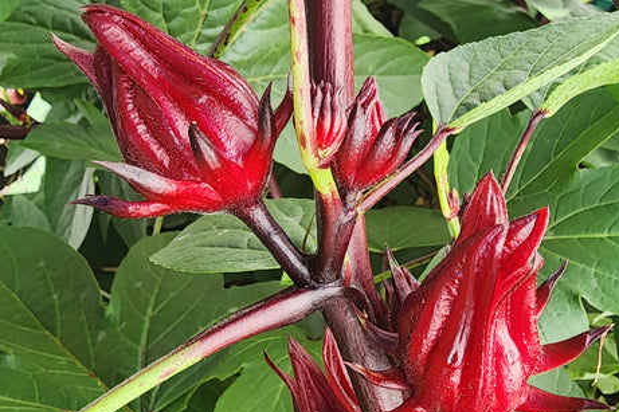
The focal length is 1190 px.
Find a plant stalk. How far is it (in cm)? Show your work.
Pixel: (404, 169)
Edge pixels: (359, 210), (451, 129)
Size in the image = sqrt((451 - 359)^2 + (210 - 129)^2) = 123 px
Actual size ≈ 2.1 cm
Distance from the camera = focal length * actual size / size in the image = 1190 * 2.1 / 123 = 20.3 cm
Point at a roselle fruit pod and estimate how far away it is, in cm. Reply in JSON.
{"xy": [484, 333], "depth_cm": 19.7}
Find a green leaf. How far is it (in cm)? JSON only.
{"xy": [512, 67], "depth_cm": 24.3}
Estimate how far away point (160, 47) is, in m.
0.196
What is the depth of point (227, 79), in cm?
19.7
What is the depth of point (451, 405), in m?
0.205
